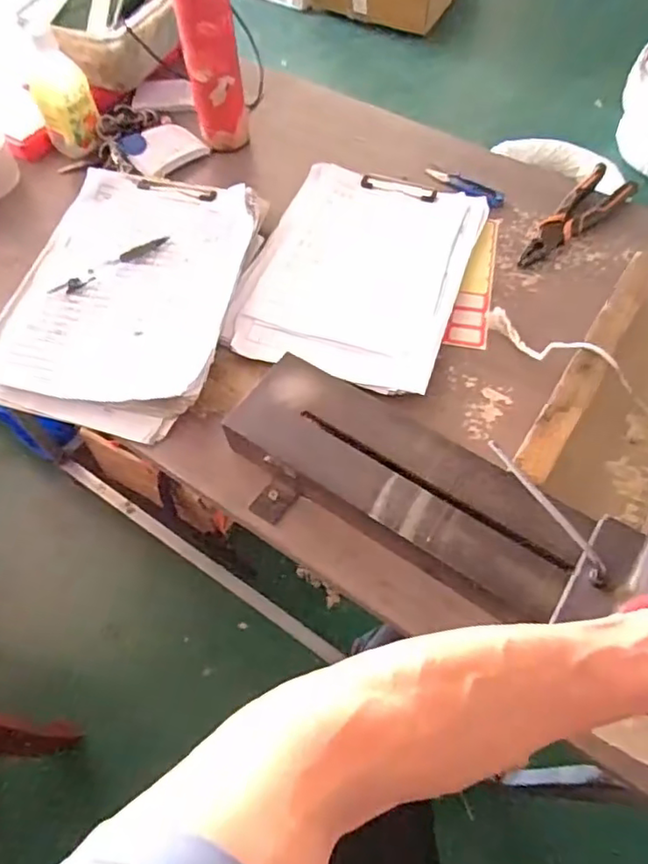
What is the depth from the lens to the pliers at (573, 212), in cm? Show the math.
Edge pixels: (517, 265), (637, 183)
Physical size across the view ~ 17.3 cm
Apparent size = sqrt((637 - 517)**2 + (265 - 183)**2) = 145 px
Focal length ~ 600 px
Depth = focal length * physical size / apparent size = 600 * 17.3 / 145 = 71.6 cm
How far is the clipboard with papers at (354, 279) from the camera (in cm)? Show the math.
Edge pixels: (244, 272), (447, 326)
Physical size across the view ~ 23.9 cm
Apparent size = sqrt((447 - 244)**2 + (326 - 272)**2) = 210 px
Depth = focal length * physical size / apparent size = 600 * 23.9 / 210 = 68.3 cm
